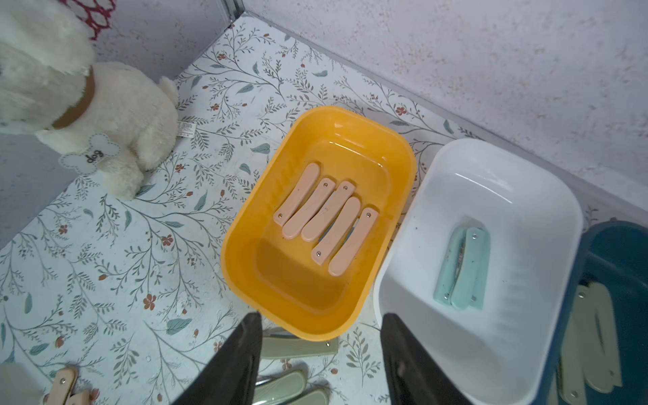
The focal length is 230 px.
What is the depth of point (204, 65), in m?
0.424
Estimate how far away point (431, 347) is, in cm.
27.1
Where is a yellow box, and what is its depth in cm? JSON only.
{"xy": [309, 301], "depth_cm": 29.1}
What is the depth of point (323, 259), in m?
0.296
